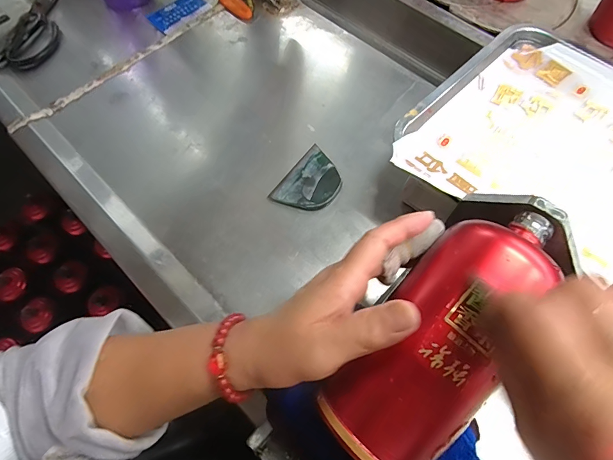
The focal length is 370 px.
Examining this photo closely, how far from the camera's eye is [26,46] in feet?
1.692

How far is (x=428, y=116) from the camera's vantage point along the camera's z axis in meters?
0.370

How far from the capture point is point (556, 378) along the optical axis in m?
0.134

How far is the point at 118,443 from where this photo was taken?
0.244m

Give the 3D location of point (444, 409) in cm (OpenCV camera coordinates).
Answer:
(8.0, 10.3, 21.1)

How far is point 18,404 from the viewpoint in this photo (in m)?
0.235

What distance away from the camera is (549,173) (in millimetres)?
352

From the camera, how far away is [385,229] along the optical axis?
0.236 meters

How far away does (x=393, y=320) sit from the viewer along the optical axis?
19.3cm

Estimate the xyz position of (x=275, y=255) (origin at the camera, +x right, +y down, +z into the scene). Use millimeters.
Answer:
(-31, 26, 372)

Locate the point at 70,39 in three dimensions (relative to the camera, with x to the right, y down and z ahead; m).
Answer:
(-0.346, -0.280, 0.539)

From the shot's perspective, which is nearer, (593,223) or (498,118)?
(593,223)

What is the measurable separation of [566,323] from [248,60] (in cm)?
60.1

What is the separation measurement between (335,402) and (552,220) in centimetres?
18.7

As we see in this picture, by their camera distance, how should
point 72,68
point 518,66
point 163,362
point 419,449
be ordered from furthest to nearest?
point 72,68 > point 518,66 > point 163,362 > point 419,449

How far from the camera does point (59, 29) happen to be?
1.725 ft

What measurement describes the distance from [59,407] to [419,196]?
13.09 inches

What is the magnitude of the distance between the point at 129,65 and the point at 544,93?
51.5cm

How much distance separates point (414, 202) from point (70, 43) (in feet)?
1.780

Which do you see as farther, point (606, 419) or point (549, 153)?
point (549, 153)

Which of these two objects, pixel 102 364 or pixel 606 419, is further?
pixel 102 364

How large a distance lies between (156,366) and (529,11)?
59.9cm

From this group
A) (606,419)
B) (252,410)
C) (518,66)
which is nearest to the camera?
(606,419)
